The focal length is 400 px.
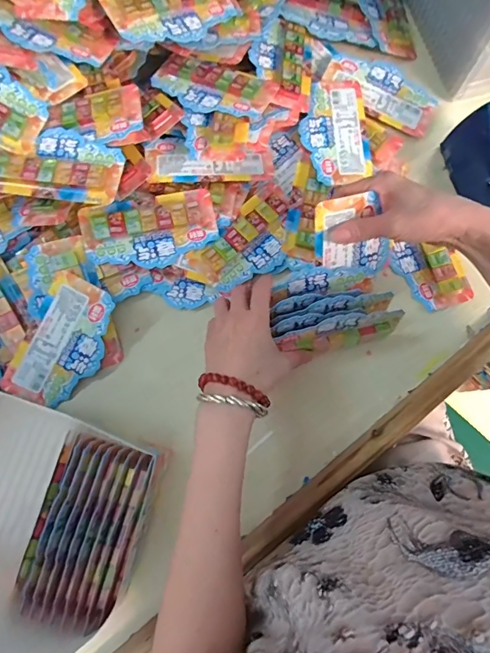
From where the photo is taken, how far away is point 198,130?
0.45 m

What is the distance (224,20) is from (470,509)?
58.5cm

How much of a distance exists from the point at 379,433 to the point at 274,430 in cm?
11.0

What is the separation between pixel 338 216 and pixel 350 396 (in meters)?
0.20

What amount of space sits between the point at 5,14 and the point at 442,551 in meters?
0.62

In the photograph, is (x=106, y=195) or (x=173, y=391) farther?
(x=173, y=391)

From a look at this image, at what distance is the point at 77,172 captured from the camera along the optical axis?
0.40 metres

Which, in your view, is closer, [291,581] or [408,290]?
[291,581]

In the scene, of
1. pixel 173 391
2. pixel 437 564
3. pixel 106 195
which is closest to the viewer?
pixel 437 564

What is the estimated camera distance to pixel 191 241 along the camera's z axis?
1.475ft

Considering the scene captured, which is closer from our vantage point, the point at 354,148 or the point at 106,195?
the point at 106,195

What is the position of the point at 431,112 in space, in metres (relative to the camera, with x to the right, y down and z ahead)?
(0.237, -0.272, 0.507)

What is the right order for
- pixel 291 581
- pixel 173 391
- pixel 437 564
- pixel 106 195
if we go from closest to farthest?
pixel 437 564 < pixel 291 581 < pixel 106 195 < pixel 173 391

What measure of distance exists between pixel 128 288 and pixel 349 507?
322mm

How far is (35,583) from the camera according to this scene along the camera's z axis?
1.121ft

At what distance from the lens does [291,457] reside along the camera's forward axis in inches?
16.96

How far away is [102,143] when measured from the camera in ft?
1.36

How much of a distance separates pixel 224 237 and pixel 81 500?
0.978 ft

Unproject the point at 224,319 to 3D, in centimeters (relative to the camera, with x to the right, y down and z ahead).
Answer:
(-2.0, -0.6, 38.6)

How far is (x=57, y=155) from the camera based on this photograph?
413 millimetres

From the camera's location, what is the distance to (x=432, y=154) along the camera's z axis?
502 mm

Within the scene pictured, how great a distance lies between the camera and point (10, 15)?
41.8cm

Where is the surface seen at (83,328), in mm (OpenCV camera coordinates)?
(-172, 2, 425)
